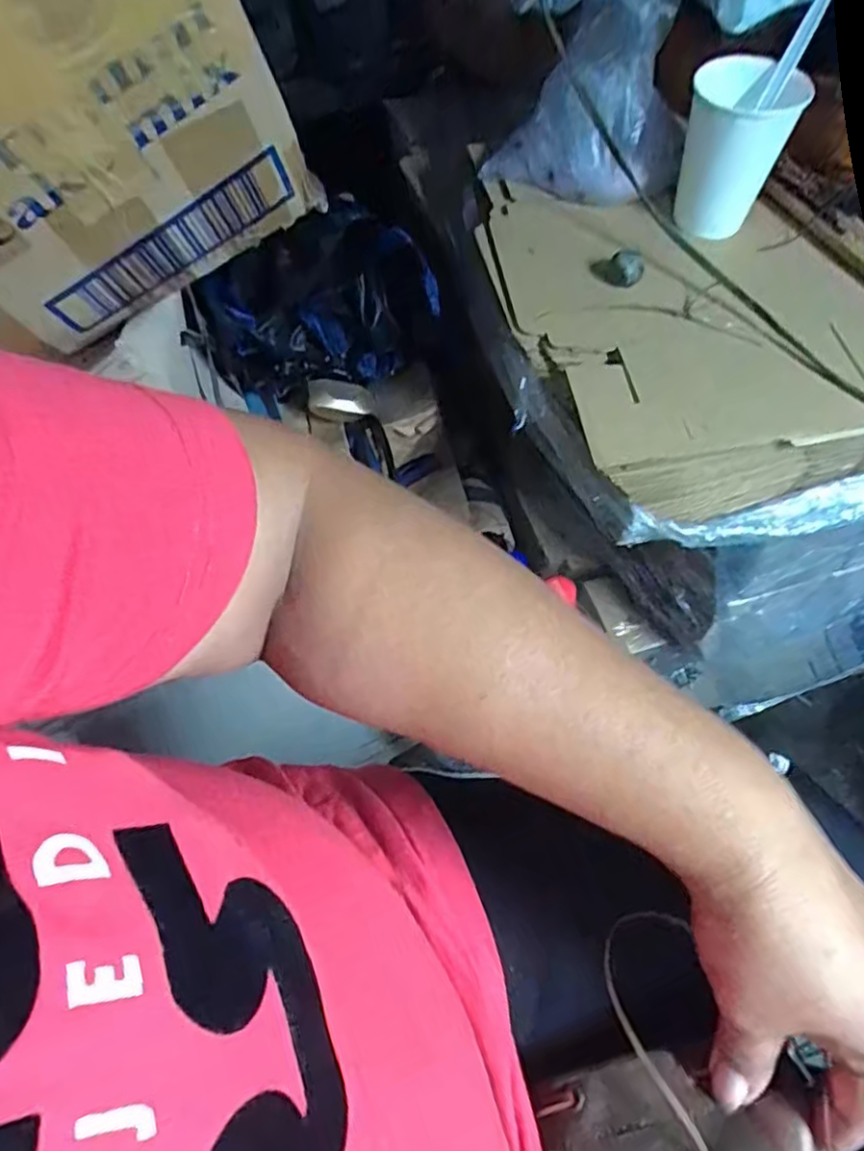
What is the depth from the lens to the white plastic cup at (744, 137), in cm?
46.2
